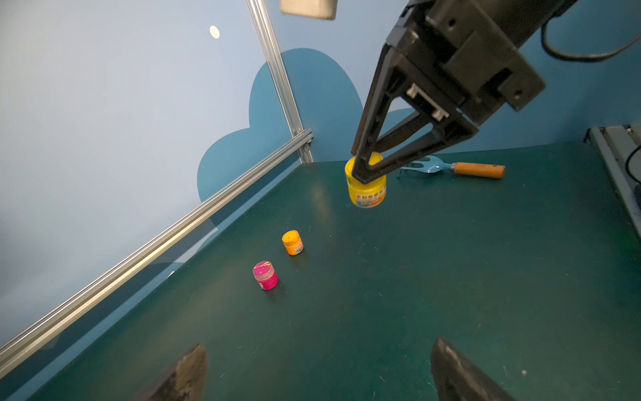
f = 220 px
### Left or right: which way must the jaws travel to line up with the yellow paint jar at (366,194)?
Right.

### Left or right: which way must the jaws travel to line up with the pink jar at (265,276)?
Left.

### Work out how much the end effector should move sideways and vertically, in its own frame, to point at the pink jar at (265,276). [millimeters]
Shift 79 mm left and 148 mm down.

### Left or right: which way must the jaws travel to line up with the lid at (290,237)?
Left.

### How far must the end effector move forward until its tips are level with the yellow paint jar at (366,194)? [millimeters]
Approximately 117 mm.

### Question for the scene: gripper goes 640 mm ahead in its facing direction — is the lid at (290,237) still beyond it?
no

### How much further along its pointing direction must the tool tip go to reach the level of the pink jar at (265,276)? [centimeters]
21.4 cm in the pointing direction.

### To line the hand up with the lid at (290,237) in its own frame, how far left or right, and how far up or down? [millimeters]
You'd move 46 mm left and 126 mm down.

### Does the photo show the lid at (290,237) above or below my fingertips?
The lid at (290,237) appears above the fingertips in the photo.

